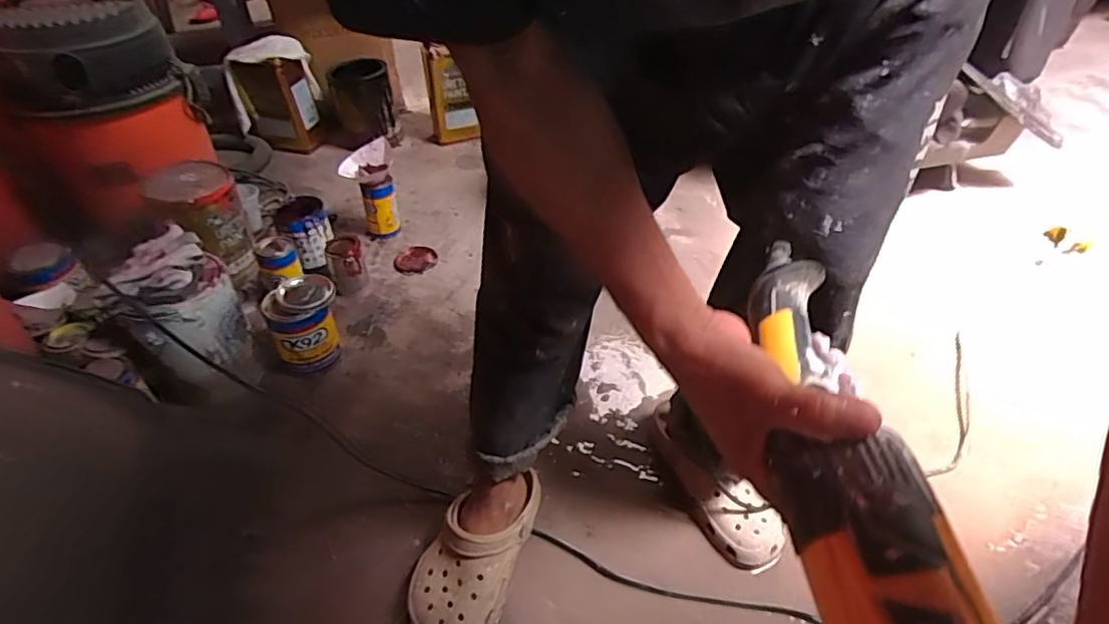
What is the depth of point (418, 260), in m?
1.335
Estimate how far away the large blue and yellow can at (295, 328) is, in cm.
106.9
